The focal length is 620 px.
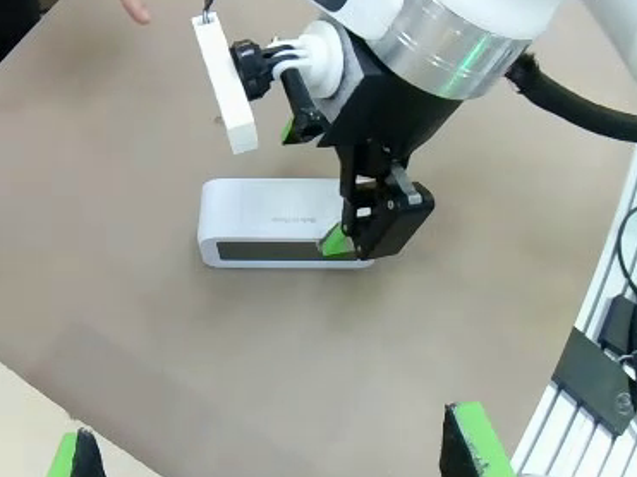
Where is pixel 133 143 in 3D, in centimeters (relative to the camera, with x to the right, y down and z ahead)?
(-16.5, -8.7, 53.6)

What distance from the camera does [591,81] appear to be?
0.603 metres

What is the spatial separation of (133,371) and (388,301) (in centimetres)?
21.3

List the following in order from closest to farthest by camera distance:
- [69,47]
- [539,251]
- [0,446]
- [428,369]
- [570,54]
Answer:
[0,446]
[428,369]
[539,251]
[69,47]
[570,54]

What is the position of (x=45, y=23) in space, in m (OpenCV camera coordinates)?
(-0.281, -0.231, 0.582)

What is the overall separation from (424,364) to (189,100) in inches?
12.37

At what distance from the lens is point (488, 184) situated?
1.796 feet

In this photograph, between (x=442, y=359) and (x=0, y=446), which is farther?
(x=442, y=359)

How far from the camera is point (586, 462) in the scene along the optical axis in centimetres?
60.3

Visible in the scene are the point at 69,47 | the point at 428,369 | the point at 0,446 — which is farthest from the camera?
the point at 69,47

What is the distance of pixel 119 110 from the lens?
547 millimetres

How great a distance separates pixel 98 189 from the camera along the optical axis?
51.7cm

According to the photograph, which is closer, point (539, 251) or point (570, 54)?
point (539, 251)

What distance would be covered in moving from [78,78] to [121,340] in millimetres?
266

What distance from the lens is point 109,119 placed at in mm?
543

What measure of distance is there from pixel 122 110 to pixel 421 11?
0.367 meters

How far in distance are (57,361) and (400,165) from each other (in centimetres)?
31.0

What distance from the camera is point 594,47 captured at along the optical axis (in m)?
0.621

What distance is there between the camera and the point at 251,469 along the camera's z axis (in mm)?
444

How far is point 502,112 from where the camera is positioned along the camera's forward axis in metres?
0.578

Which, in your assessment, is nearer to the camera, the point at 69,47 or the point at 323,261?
the point at 323,261

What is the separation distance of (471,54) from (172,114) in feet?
1.141

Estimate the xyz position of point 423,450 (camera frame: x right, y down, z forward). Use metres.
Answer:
(0.084, 0.163, 0.460)
